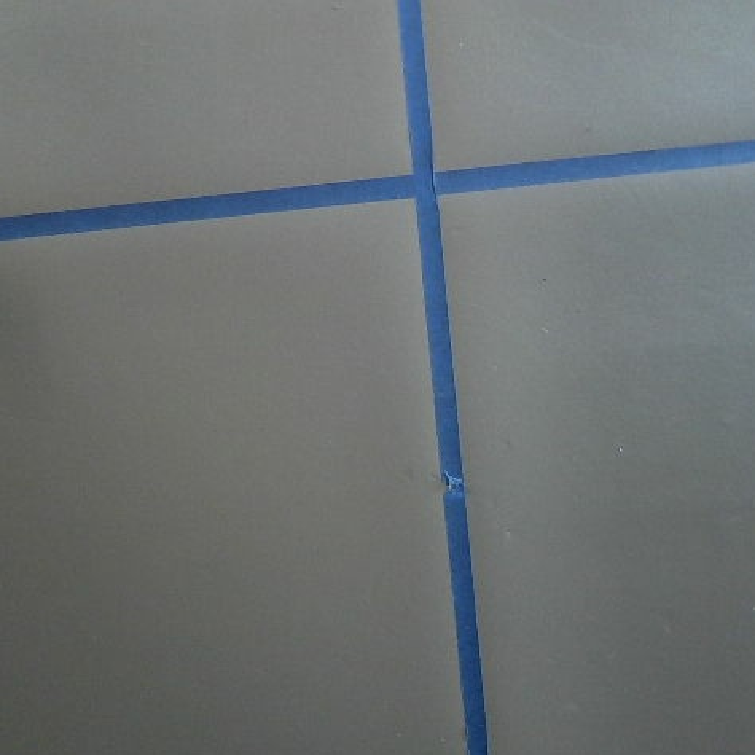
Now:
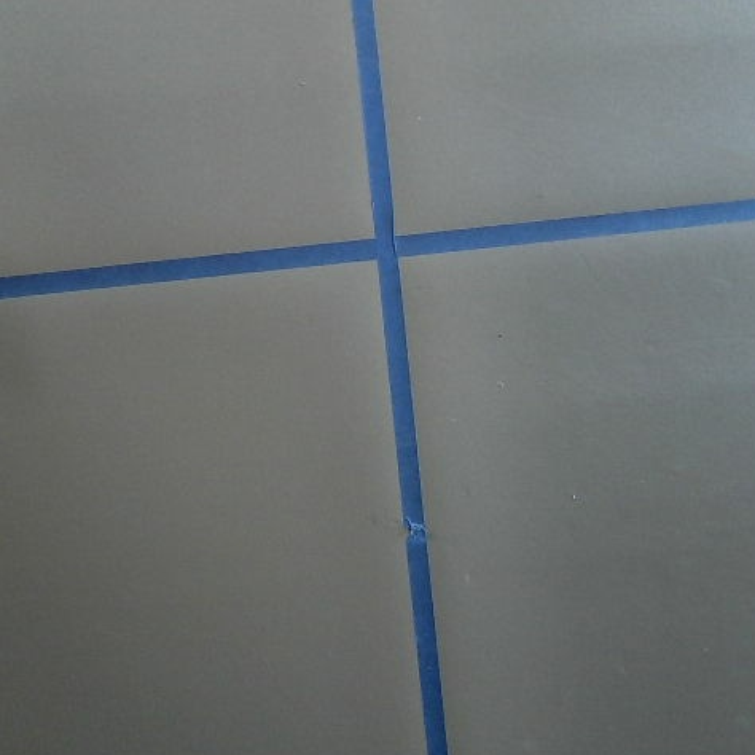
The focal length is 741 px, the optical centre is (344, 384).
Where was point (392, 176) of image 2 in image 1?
[431, 107]
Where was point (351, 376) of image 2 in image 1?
[386, 323]
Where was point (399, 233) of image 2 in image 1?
[438, 169]
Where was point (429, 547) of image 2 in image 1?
[467, 502]
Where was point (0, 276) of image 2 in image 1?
[12, 215]
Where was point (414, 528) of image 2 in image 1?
[453, 482]
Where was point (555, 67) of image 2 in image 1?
out of view
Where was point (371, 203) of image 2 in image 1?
[409, 136]
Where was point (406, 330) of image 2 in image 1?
[446, 273]
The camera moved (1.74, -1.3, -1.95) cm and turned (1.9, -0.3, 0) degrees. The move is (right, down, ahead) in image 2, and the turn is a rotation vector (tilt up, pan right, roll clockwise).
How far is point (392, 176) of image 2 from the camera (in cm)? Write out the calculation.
In image 1: (431, 107)
Lens distortion: small
Corrected for the turn = (431, 107) rotated by (-1.9, 0.3, 0) degrees = (434, 135)
Disparity in x = 434 − 392 = 42 px
Pixels from centre = 434 − 344 = 90 px
Depth = (focal length × move right − pixels from centre × move ahead) / disparity = (741 × 1.74 − 90 × (-1.95)) / 42 = (1289.34 − (-175.5)) / 42 = 1464.84 / 42 = 34.9 cm
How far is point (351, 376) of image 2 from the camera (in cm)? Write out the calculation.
In image 1: (386, 323)
Lens distortion: small
Corrected for the turn = (386, 323) rotated by (-1.9, 0.3, 0) degrees = (390, 348)
Disparity in x = 390 − 351 = 39 px
Pixels from centre = 390 − 344 = 46 px
Depth = (focal length × move right − pixels from centre × move ahead) / disparity = (741 × 1.74 − 46 × (-1.95)) / 39 = (1289.34 − (-89.7)) / 39 = 1379.04 / 39 = 35.4 cm
